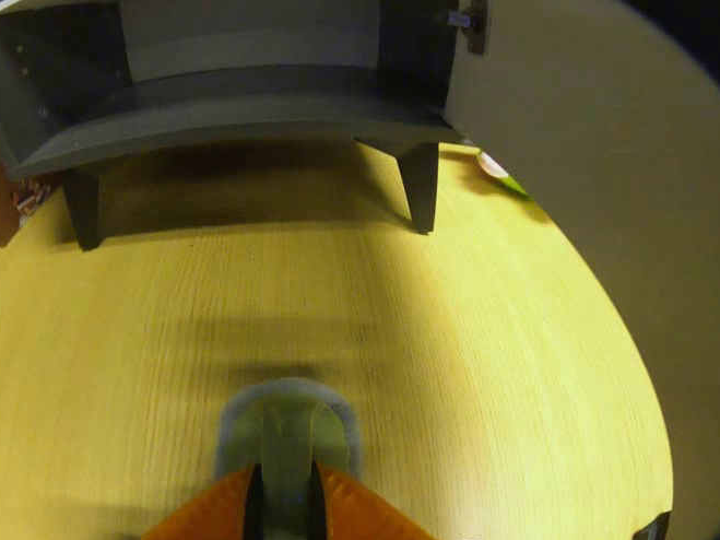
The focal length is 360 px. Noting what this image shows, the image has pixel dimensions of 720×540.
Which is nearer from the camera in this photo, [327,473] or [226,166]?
[327,473]

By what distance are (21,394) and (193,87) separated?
0.359m

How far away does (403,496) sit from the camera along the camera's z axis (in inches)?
6.38

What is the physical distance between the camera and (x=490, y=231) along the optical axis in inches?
14.07

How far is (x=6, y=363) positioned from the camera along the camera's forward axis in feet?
0.558

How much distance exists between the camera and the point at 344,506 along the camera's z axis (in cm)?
9.6

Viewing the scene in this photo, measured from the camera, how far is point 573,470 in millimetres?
180

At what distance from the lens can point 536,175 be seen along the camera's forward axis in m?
0.163

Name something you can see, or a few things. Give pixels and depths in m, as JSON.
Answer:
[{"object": "counter", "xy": [39, 351], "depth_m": 0.186}, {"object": "cabinet", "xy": [237, 77], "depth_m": 0.333}]

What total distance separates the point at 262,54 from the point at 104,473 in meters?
0.543

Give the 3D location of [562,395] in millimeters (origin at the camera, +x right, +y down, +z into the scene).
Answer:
(159, 98, 225)

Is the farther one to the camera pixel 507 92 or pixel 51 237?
pixel 51 237

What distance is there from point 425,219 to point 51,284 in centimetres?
35.1

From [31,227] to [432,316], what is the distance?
448mm

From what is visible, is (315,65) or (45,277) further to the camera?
(315,65)

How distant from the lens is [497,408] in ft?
0.695

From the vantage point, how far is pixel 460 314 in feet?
0.876

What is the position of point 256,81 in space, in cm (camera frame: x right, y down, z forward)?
(-9.2, -22.8, 31.2)
